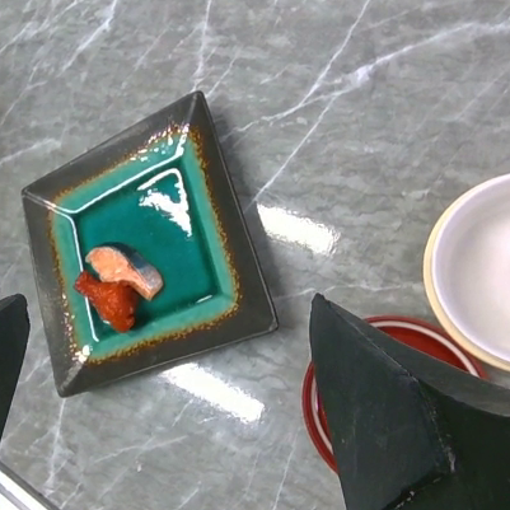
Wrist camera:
[INFO] remaining stroke from fingertips to the teal dish seen at x=153, y=191: 24cm
[INFO] Euclidean distance to the red lid seen at x=410, y=331 from fingertips: 24cm
